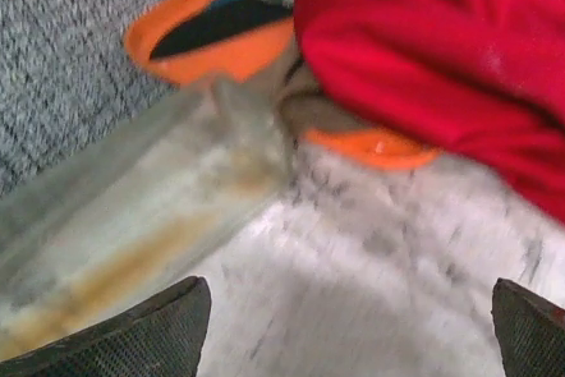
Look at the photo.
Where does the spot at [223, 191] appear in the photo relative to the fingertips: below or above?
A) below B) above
B) above

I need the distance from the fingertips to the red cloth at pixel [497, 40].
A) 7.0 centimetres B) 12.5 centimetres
B) 12.5 centimetres

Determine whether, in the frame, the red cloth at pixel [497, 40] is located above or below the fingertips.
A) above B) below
A) above

